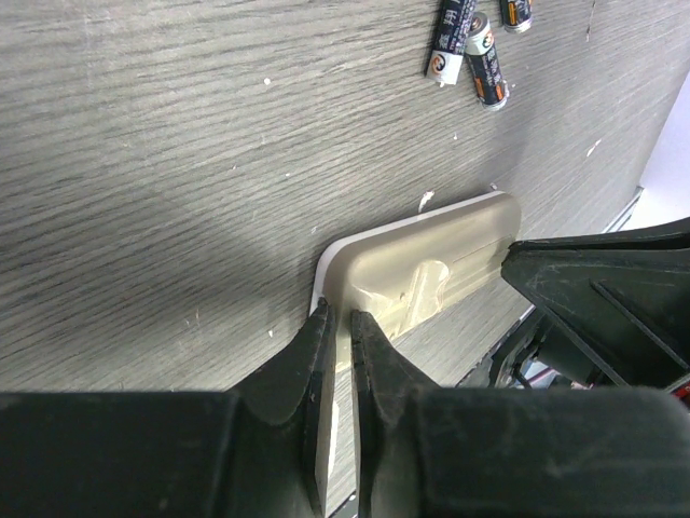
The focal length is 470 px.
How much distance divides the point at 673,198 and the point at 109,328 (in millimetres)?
714

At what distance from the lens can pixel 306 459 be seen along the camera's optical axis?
81 millimetres

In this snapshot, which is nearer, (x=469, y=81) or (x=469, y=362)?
(x=469, y=81)

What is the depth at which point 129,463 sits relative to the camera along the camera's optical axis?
31 mm

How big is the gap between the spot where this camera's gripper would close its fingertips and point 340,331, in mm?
5

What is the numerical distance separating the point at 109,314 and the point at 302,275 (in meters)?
0.06

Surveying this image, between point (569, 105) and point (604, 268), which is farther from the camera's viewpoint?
point (569, 105)

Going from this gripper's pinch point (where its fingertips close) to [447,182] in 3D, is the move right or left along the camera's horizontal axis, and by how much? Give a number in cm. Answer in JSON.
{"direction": "right", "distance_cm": 4.6}

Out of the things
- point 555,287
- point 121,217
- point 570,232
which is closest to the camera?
point 121,217

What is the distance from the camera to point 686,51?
454mm

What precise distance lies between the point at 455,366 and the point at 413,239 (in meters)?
0.20

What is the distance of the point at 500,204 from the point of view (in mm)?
205

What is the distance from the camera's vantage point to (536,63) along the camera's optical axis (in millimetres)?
210

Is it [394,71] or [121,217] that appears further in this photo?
[394,71]

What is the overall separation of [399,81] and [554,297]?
0.12 meters

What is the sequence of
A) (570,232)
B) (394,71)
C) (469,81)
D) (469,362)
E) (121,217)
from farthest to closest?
(570,232), (469,362), (469,81), (394,71), (121,217)

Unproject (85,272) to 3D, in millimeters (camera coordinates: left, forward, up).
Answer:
(53, 95, -3)

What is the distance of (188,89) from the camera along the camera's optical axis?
0.309ft

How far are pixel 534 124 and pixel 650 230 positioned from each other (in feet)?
0.25

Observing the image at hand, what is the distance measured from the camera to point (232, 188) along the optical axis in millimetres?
114

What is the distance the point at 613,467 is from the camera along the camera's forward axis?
31 mm

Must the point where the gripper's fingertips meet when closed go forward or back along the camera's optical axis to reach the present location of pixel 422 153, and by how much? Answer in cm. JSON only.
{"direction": "forward", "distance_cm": 2.2}

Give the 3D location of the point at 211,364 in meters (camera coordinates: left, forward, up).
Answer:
(0.039, 0.136, -0.031)

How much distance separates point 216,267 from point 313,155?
4.0 centimetres

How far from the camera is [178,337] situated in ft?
0.40

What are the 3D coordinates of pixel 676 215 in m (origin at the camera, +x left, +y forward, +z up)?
(-0.450, 0.623, 0.059)

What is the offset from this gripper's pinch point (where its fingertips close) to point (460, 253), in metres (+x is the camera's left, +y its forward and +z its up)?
(-0.048, 0.036, 0.021)
